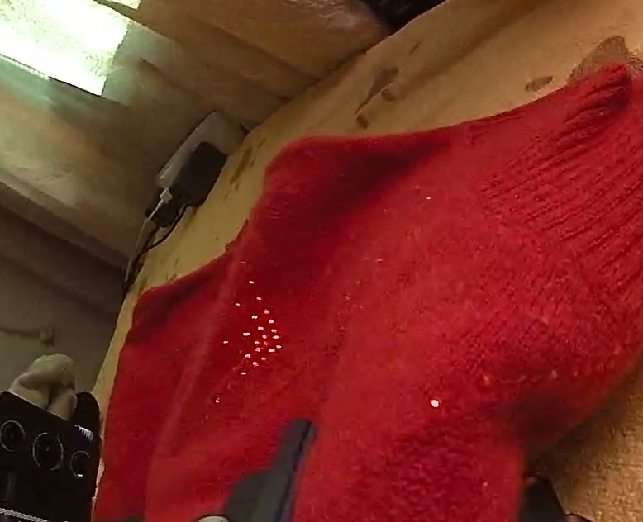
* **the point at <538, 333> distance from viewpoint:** 8.0 cm
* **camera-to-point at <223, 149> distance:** 61.8 cm
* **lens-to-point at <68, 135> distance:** 74.7 cm
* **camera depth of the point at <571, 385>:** 7.9 cm
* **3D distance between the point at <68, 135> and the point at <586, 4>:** 78.1 cm
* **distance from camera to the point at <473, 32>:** 25.2 cm
